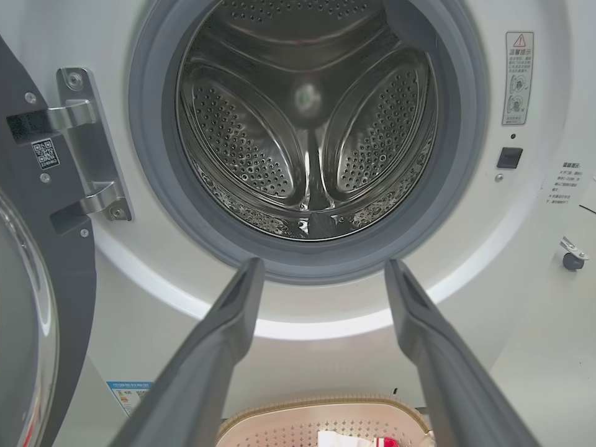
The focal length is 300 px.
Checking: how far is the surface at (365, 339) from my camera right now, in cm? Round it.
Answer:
Depth: 38cm.
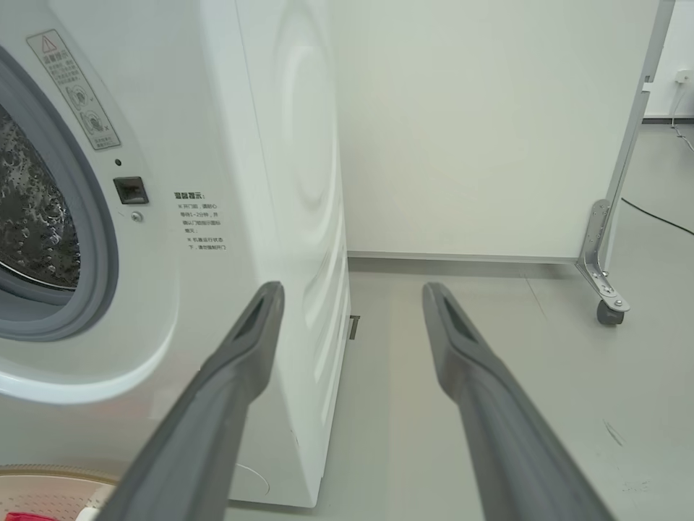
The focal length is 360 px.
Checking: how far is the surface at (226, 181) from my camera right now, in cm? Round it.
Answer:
Depth: 24cm.
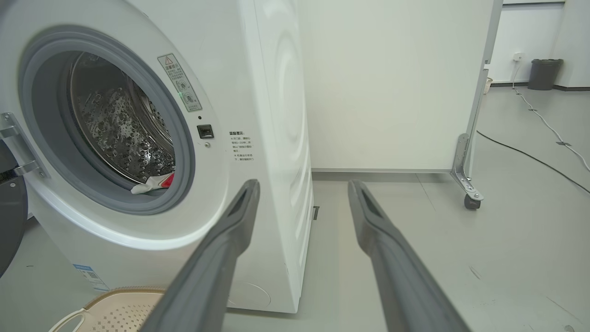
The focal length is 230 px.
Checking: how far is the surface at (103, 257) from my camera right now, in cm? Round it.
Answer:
Depth: 51cm.
